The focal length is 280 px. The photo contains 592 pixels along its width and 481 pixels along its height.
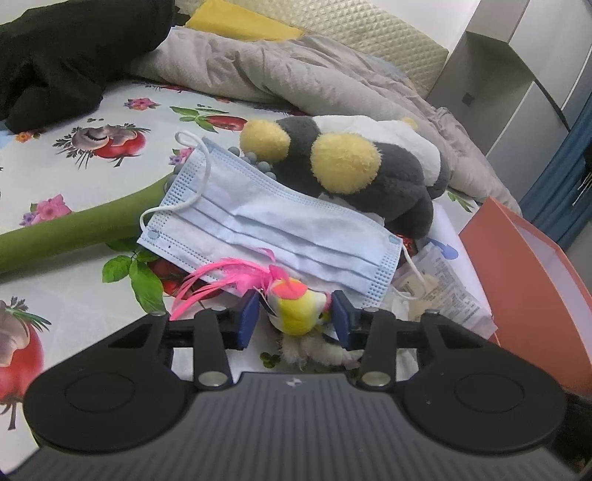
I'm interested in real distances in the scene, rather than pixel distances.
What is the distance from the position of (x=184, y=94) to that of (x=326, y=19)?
144.6 cm

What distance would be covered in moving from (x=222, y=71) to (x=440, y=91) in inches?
72.57

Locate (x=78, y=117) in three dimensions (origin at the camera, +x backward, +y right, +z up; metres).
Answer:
(-0.269, -0.299, 0.158)

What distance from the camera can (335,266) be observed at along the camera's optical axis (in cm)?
17.7

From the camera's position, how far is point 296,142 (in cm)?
26.1

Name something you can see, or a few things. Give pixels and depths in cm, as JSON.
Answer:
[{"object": "small yellow toy bird", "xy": [296, 313], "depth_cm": 13.8}, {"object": "pale blue face mask", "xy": [274, 226], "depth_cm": 19.6}, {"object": "grey-and-white penguin plush", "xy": [355, 174], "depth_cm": 20.2}]

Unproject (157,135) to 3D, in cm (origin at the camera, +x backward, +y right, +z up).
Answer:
(-30.1, -17.2, 12.1)

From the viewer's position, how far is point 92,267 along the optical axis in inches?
6.39

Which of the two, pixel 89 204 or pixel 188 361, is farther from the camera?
pixel 89 204

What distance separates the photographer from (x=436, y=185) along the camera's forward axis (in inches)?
13.68

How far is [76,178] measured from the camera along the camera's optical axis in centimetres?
20.7

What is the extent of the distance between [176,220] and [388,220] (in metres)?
0.188

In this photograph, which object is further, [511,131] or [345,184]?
[511,131]

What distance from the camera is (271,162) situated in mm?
263

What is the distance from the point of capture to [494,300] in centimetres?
25.1

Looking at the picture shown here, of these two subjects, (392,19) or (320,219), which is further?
(392,19)

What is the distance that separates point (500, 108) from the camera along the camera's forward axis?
1.407m

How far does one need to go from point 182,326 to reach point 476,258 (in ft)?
1.120
